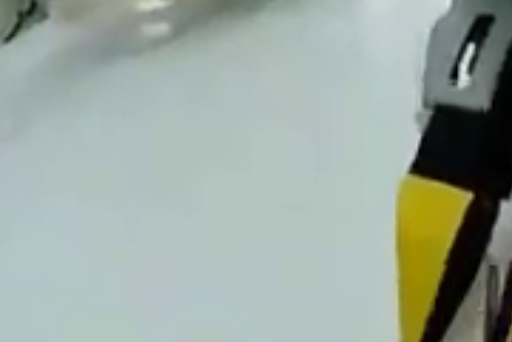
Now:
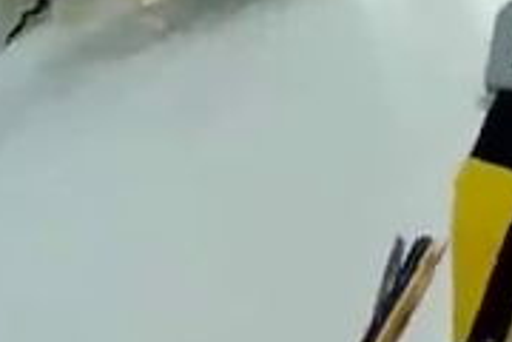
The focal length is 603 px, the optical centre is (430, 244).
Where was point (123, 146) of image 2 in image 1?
[140, 155]
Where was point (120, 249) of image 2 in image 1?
[153, 268]
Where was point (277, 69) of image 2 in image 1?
[302, 77]
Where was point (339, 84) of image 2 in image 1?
[376, 93]
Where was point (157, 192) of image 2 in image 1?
[188, 205]
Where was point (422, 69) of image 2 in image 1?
hidden
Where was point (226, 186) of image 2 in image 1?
[267, 200]
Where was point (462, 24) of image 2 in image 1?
hidden
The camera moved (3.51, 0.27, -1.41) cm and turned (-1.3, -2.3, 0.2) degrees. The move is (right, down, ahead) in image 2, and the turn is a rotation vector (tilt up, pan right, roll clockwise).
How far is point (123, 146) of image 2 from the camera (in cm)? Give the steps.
Same point in image 1: (140, 155)
Lens distortion: too large to triangulate
Estimated depth: about 33.6 cm
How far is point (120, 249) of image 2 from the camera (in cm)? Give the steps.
Same point in image 1: (153, 268)
Lens distortion: too large to triangulate
Estimated depth: about 24.3 cm
